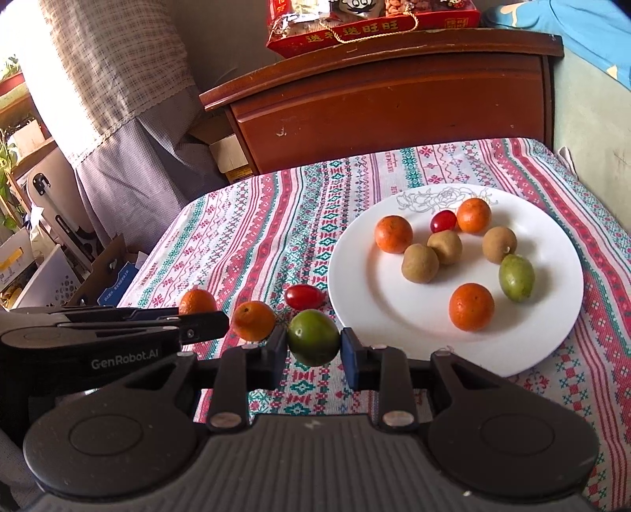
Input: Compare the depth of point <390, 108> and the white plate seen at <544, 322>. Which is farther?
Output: point <390, 108>
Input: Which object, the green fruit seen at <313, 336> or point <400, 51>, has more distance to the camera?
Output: point <400, 51>
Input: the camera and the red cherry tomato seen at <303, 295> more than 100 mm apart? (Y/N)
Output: Y
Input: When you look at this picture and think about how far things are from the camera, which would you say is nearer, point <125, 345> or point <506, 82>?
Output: point <125, 345>
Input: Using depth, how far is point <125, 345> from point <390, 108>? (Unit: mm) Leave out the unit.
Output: 363
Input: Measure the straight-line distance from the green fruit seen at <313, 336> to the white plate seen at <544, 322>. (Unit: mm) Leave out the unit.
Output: 146
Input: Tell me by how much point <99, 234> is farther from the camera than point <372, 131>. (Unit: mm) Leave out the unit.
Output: 259
